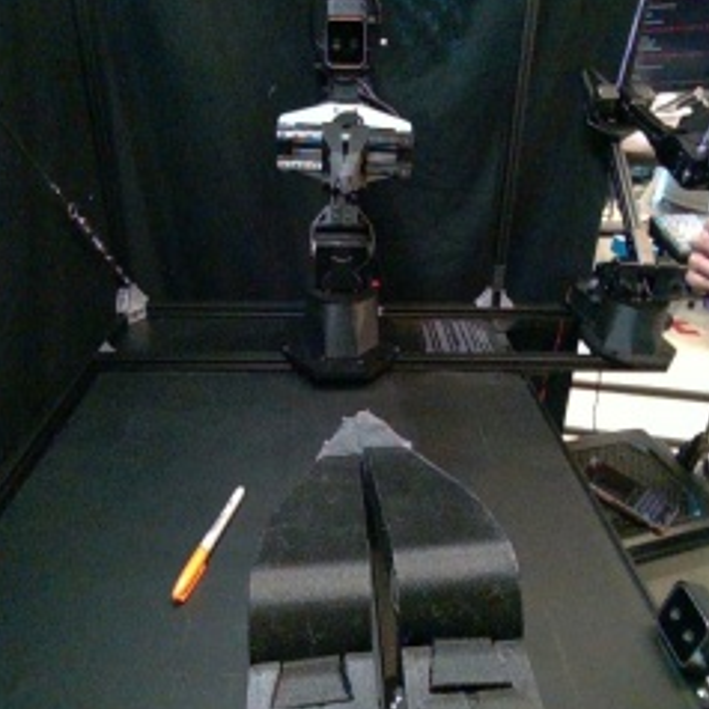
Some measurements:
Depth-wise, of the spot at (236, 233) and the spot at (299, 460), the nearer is the spot at (299, 460).
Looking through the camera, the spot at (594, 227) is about 0.933 metres away.
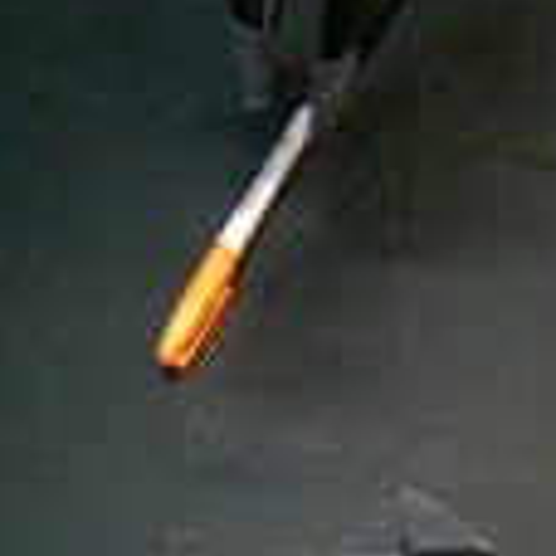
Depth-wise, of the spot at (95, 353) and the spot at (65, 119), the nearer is the spot at (95, 353).
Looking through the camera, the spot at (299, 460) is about 0.318 metres away.
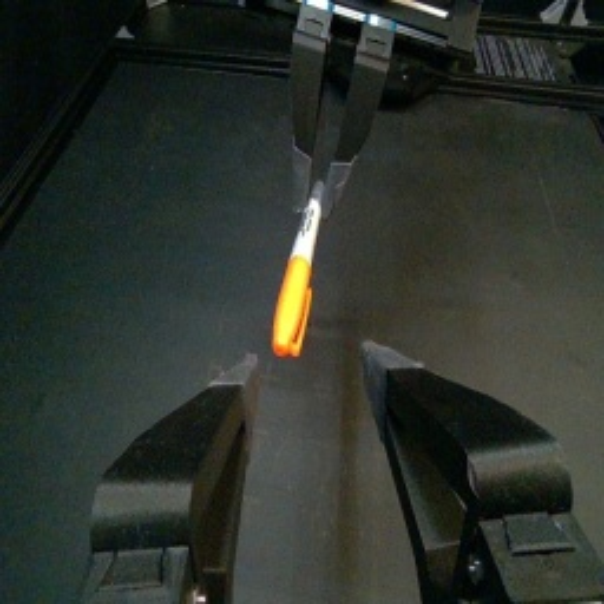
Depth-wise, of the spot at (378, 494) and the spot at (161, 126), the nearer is the spot at (378, 494).
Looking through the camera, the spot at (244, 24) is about 0.642 metres away.
